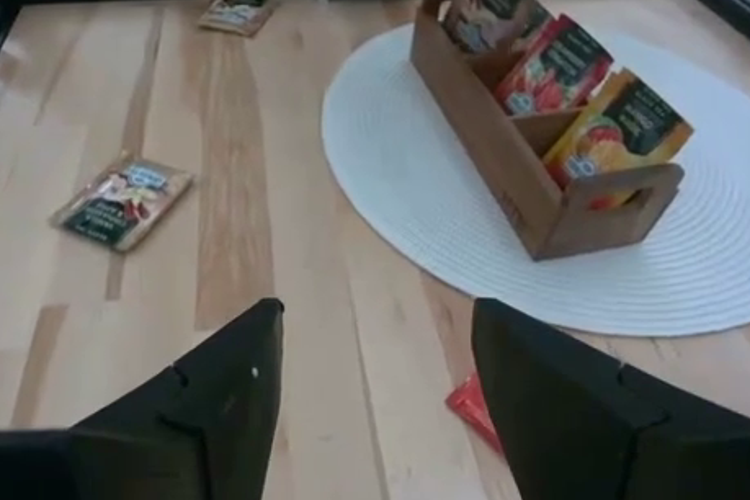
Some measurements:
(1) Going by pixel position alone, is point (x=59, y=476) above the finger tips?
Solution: no
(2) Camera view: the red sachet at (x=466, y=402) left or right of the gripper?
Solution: right
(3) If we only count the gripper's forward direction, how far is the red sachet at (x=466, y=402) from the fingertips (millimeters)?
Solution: about 122 mm
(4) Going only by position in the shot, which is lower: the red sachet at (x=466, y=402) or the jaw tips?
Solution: the red sachet at (x=466, y=402)
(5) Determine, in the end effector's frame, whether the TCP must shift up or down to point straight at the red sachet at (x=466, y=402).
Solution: down
